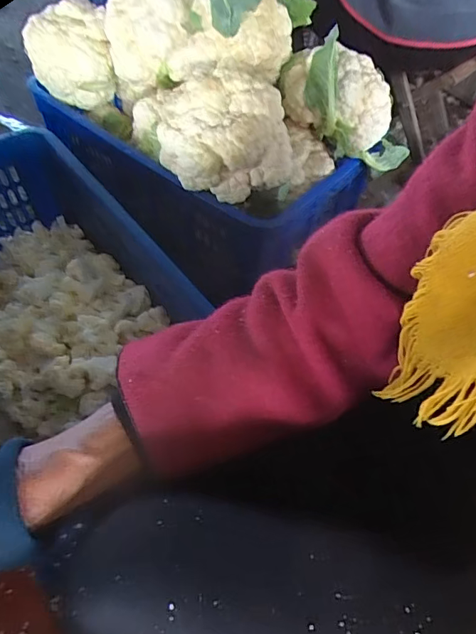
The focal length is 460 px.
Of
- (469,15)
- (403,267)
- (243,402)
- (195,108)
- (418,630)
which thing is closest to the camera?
(418,630)

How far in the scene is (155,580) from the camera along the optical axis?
210 mm

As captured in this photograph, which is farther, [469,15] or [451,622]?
[469,15]

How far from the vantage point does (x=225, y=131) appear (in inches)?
20.98

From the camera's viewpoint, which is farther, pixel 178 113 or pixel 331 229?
pixel 178 113

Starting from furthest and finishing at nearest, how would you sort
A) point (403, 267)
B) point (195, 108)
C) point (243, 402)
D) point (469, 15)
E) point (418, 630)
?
point (469, 15) → point (195, 108) → point (243, 402) → point (403, 267) → point (418, 630)

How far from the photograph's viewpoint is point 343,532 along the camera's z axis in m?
0.245

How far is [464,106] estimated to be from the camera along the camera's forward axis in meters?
1.230

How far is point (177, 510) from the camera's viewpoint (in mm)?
238

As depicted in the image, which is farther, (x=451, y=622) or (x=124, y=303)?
(x=124, y=303)

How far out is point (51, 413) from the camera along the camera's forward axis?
523 mm

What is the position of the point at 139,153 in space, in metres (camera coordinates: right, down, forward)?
(-0.138, -0.231, 0.653)

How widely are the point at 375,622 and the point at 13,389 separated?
1.481 feet

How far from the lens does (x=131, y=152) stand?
65.3 centimetres

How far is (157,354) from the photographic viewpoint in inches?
11.97

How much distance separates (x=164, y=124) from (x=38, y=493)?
1.499 feet

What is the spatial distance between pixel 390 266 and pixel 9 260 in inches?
24.89

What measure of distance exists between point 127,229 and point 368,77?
380mm

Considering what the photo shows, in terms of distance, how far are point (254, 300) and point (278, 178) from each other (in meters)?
0.327

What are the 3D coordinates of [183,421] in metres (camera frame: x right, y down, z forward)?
(-0.032, 0.062, 0.278)

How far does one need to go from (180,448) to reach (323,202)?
491mm

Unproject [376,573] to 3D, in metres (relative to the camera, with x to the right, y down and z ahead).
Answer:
(0.068, 0.127, 0.225)

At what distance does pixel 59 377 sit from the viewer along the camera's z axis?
520 millimetres
